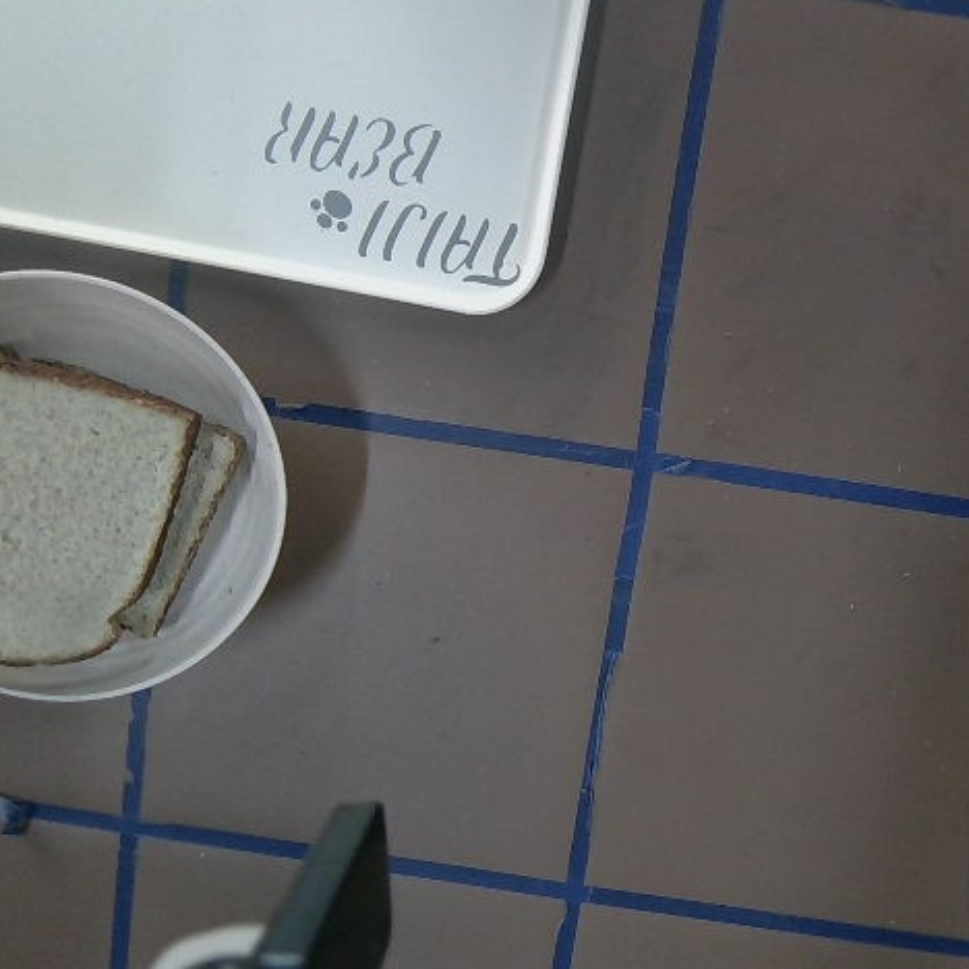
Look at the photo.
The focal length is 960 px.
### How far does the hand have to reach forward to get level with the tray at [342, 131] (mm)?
329 mm

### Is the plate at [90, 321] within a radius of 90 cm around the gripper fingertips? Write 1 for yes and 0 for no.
1

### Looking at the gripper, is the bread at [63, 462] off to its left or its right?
left

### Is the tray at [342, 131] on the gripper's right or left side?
left

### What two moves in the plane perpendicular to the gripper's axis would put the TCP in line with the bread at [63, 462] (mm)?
left by 273 mm / up by 35 mm

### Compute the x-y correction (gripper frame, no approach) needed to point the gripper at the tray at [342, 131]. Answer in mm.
left by 141 mm / up by 196 mm

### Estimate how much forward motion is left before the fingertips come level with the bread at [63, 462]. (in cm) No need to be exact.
31 cm

